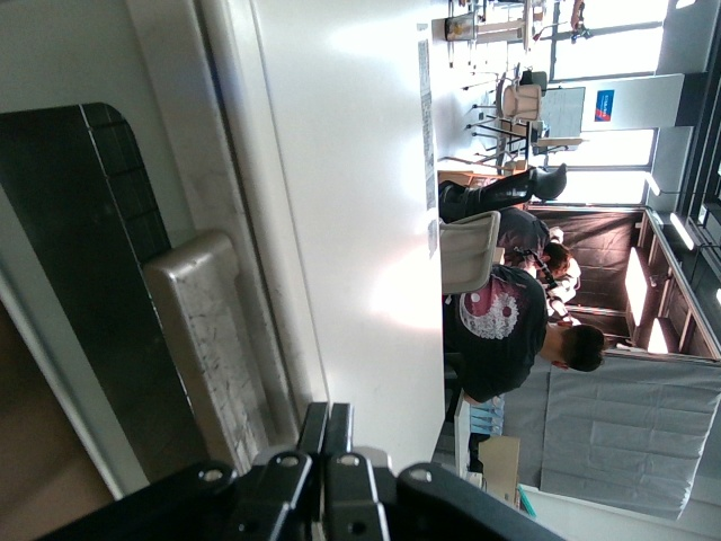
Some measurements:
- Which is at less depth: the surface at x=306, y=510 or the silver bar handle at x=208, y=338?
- the surface at x=306, y=510
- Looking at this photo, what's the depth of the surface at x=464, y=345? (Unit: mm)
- 1816 mm
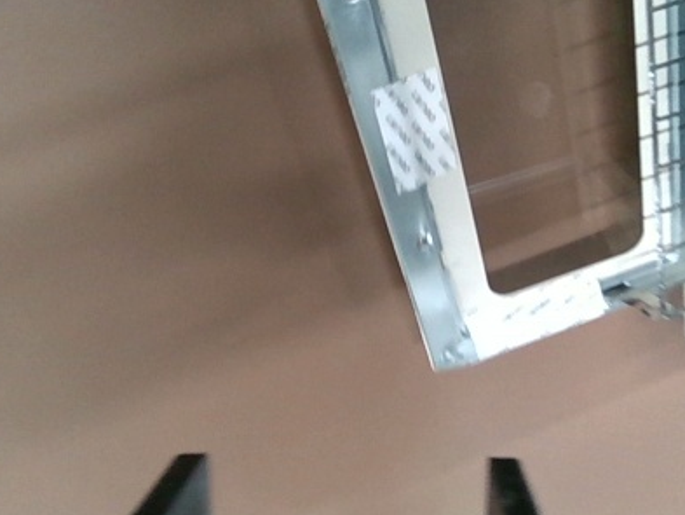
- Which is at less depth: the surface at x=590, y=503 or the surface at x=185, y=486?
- the surface at x=185, y=486
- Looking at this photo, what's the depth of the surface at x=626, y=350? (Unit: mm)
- 442 mm
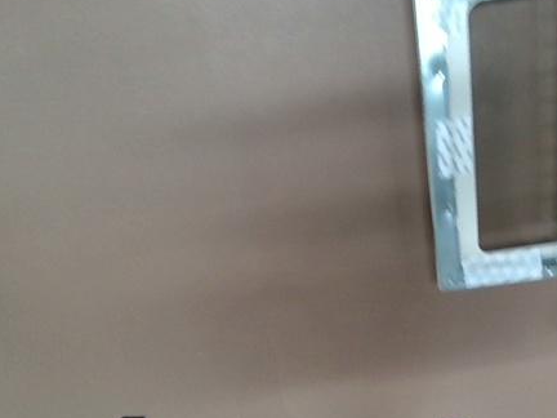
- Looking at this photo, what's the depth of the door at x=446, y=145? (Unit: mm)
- 429 mm
